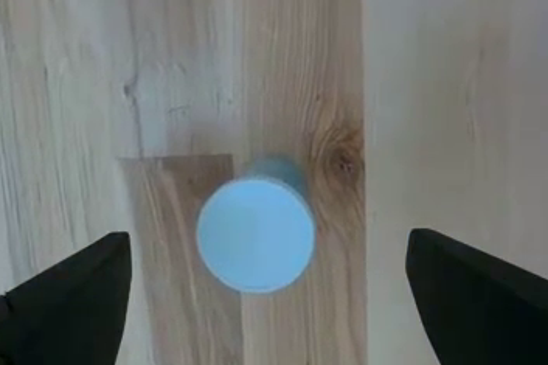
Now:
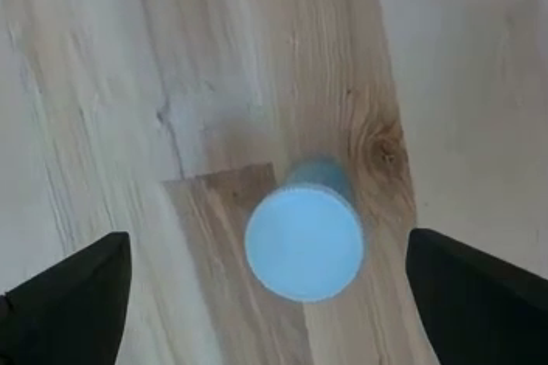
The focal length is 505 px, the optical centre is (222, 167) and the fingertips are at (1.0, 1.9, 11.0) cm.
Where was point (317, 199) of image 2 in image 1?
[276, 193]
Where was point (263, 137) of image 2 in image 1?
[227, 127]
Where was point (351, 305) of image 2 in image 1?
[289, 302]
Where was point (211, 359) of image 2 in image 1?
[142, 342]
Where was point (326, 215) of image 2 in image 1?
[283, 210]
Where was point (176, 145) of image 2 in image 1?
[139, 122]
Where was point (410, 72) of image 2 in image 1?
[380, 86]
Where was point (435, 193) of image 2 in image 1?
[387, 205]
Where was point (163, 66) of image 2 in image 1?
[138, 39]
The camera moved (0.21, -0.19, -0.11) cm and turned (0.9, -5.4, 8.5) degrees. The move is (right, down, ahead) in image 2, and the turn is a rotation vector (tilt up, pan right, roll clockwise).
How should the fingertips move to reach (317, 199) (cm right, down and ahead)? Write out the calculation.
Match in image 1: (276, 193)
Lens distortion: small, but the parallax is too slight for a reliable depth
Depth by eye ≈ 10.9 cm
Right of the camera = (x − centre x) × depth / focal length = (317 − 222) × 10.9 / 505 = 2.1 cm
Down from the camera = (y − centre y) × depth / focal length = (199 − 167) × 10.9 / 505 = 0.7 cm
From the fingertips = (right, down, depth) − fingertips = (2.1, 0.7, 10.9) − (1.0, 1.9, 11.0) = (1.1, -1.2, -0.1) cm
Between the fingers? maybe
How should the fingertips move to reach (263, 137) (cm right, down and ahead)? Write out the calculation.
Match in image 1: (227, 127)
Lens distortion: small
Without the rotation = (227, 127) rotated by (-0.9, 5.4, -8.5) degrees = (269, 131)
Shift in x = 269 − 263 = 6 px, too small to triangulate
Depth by eye ≈ 17.2 cm
Right of the camera = (x − centre x) × depth / focal length = (263 − 222) × 17.2 / 505 = 1.4 cm
Down from the camera = (y − centre y) × depth / focal length = (137 − 167) × 17.2 / 505 = -1.0 cm
From the fingertips = (right, down, depth) − fingertips = (1.4, -1.0, 17.2) − (1.0, 1.9, 11.0) = (0.4, -2.9, 6.2) cm
Between the fingers? no
